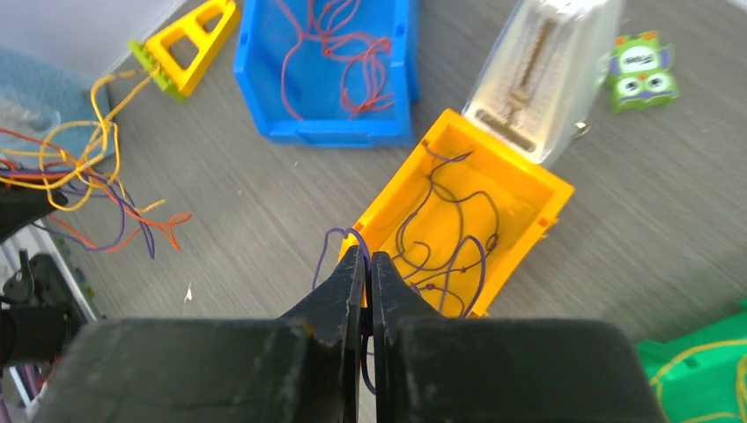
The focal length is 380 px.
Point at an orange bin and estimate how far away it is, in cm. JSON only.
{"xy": [478, 185], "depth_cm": 37.4}
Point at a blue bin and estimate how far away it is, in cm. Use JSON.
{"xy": [312, 84], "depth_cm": 43.2}
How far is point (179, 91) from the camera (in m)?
0.462
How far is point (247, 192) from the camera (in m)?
0.432
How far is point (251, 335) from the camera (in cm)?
3.4
